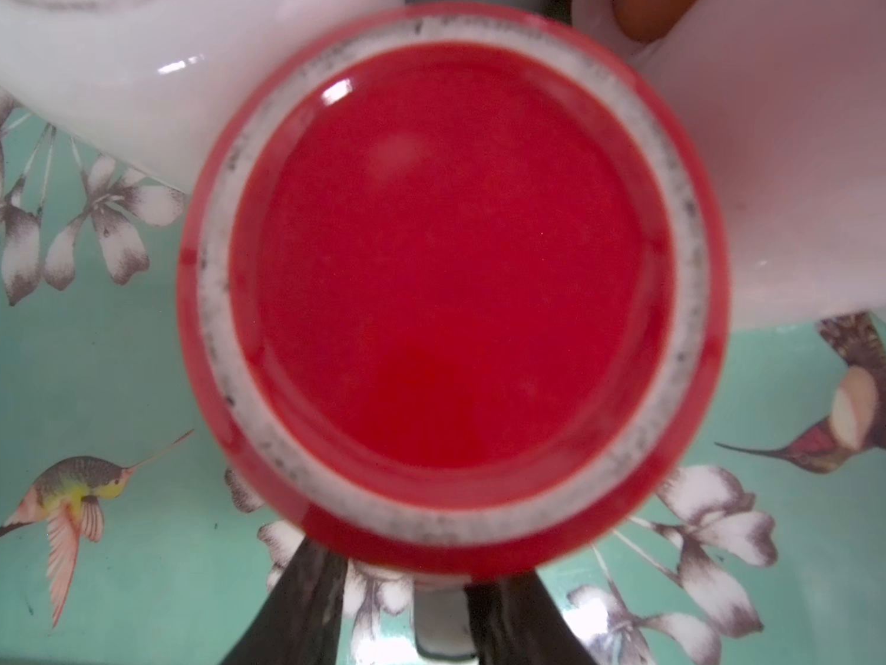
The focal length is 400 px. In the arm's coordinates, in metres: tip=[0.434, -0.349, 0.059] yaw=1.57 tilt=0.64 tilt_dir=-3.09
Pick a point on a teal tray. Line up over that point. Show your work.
Teal tray: at (77, 367)
Where the gripper would land: (408, 488)
Offset right in the picture ≈ -0.122 m
Offset up in the picture ≈ 0.040 m
Picture right, in the arm's axes = (cos(yaw), sin(yaw)) = (cos(1.57), sin(1.57)) = (0.001, 1.000)
Picture up, in the arm's axes = (-sin(yaw), cos(yaw)) = (-1.000, 0.001)
Move = offset right * picture right + offset up * picture up = -0.122 * (0.001, 1.000) + 0.040 * (-1.000, 0.001) = (-0.040, -0.122) m
Goal = tip + move = (0.434, -0.349) + (-0.040, -0.122) = (0.394, -0.471) m
Distance to move = sqrt((-0.040)^2 + (-0.122)^2) = 0.128 m
Lined up before the move (within 0.02 m)? 0.128 >= 0.02, so no
